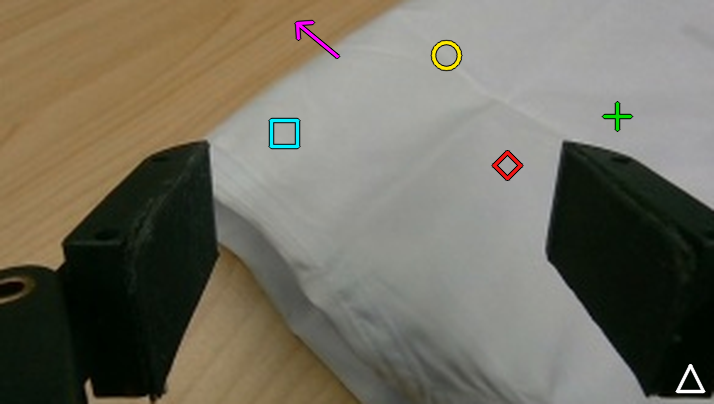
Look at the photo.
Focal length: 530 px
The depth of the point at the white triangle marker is 75 millimeters.
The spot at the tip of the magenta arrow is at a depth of 254 millimeters.
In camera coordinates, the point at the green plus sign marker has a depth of 219 millimeters.
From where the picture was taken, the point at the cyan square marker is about 186 millimeters away.
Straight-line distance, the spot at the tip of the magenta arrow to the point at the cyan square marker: 93 millimeters.
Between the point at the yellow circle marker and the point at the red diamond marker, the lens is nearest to the point at the red diamond marker.
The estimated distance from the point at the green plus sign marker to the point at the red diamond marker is 62 millimeters.
